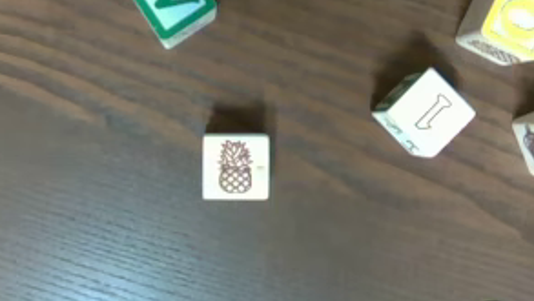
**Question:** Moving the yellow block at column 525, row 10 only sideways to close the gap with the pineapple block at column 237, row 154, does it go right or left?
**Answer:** Left.

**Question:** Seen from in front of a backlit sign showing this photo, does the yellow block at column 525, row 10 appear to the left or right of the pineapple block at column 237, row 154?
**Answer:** Right.

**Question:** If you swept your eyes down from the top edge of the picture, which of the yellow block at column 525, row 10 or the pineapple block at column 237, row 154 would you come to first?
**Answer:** The yellow block.

